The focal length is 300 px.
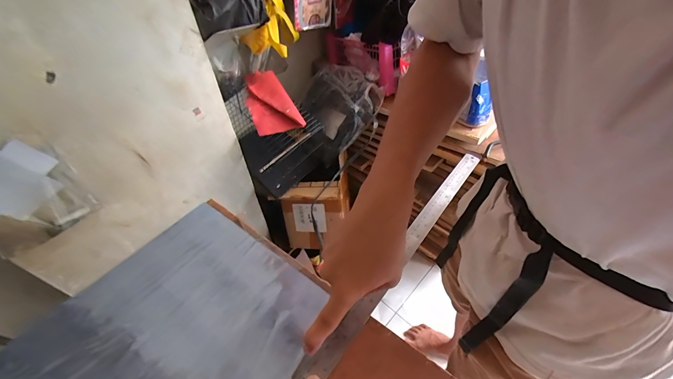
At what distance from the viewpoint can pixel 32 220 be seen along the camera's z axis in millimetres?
484

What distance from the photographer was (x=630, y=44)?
0.151m

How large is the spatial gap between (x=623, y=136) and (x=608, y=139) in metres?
0.011

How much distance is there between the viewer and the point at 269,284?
37.9cm

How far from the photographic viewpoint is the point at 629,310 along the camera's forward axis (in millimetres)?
309

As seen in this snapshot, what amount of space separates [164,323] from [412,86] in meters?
0.389

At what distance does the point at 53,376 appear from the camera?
1.032 ft

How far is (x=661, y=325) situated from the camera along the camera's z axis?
30.2 centimetres

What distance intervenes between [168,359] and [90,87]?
41.1 cm

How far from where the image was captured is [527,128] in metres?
0.262

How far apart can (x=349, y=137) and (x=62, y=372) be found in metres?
0.697

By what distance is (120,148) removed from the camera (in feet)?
1.757

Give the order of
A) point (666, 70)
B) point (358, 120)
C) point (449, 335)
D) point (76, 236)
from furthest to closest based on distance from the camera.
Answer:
point (449, 335) > point (358, 120) > point (76, 236) > point (666, 70)

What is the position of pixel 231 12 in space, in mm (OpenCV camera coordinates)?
(-205, -345, 588)

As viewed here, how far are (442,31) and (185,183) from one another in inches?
23.59

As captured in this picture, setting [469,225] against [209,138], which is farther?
[209,138]

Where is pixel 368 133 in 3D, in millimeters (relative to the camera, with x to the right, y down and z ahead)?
(93, -164, 882)

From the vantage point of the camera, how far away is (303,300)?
1.199 ft

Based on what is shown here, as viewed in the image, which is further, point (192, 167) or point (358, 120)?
point (358, 120)

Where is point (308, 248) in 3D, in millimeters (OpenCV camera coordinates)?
(-94, 200, 1015)

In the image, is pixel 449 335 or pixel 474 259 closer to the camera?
pixel 474 259

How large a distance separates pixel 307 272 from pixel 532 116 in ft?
0.987

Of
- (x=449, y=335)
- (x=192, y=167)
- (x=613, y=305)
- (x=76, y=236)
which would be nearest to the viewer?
(x=613, y=305)
